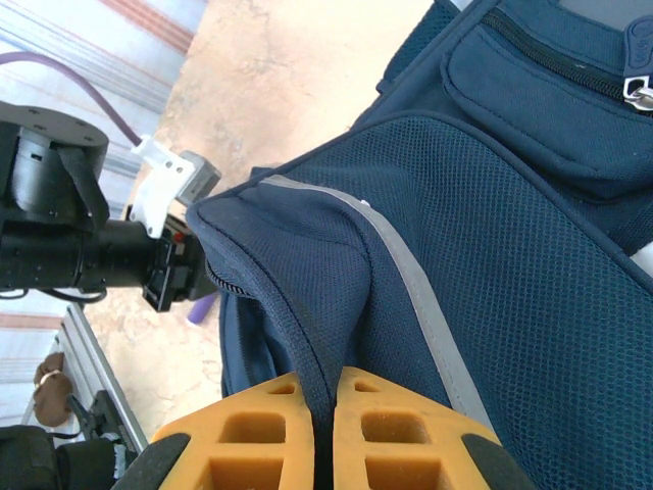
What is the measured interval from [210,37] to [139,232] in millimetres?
358

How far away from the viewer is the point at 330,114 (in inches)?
14.79

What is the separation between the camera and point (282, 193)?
0.121m

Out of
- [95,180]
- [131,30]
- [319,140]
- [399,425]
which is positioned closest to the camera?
[399,425]

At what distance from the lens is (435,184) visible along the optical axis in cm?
14.5

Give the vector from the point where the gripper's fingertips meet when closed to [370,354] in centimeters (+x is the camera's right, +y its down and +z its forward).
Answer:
(1.1, -0.5, 1.0)

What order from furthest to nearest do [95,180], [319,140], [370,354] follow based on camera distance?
1. [319,140]
2. [95,180]
3. [370,354]

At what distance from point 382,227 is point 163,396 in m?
0.440

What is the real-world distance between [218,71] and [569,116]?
462 mm

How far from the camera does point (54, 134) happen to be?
247 mm

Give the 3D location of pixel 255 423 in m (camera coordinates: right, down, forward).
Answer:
(-0.012, 0.033, 0.072)

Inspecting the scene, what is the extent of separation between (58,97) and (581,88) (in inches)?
24.81

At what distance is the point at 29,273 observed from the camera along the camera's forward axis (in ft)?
0.886

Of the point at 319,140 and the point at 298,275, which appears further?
the point at 319,140

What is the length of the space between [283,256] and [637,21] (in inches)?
7.07

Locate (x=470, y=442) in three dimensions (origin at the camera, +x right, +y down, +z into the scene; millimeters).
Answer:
(22, 31, 61)

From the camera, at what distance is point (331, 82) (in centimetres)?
38.4

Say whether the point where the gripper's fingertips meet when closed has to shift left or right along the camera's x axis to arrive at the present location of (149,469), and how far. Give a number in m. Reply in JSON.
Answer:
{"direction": "left", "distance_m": 0.025}

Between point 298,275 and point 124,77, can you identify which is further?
point 124,77

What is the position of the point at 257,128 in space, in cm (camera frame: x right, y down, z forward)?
(-7.4, -12.7, 44.4)

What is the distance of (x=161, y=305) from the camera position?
1.087 feet

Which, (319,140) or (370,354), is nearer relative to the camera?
(370,354)

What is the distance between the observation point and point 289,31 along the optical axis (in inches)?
17.39

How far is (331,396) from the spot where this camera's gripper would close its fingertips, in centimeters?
2.0

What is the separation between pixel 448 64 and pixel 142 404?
0.495 meters

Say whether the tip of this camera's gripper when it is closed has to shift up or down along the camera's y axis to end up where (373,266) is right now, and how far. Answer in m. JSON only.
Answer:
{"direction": "up", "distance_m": 0.027}

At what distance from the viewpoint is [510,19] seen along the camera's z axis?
0.627 feet
